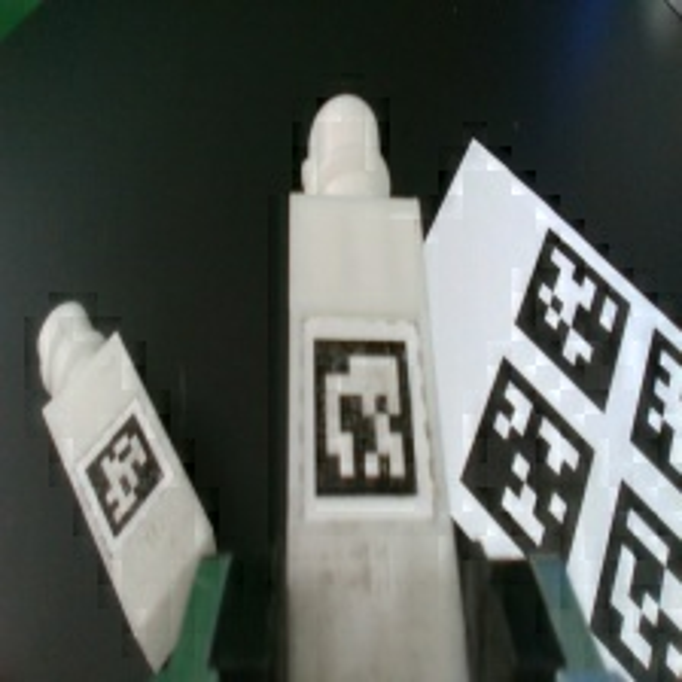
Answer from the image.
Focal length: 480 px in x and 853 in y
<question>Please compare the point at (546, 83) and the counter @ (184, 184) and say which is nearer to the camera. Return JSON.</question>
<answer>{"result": "counter @ (184, 184)"}</answer>
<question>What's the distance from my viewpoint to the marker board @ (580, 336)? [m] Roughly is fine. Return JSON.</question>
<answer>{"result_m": 0.25}</answer>
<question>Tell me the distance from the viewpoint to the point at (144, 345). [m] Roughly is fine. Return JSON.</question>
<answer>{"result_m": 0.22}</answer>
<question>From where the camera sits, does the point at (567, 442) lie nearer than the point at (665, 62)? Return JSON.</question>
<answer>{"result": true}</answer>
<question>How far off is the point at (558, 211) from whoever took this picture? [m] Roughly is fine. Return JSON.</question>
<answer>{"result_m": 0.28}</answer>
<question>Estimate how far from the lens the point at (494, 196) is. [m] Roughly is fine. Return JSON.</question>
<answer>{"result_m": 0.28}</answer>
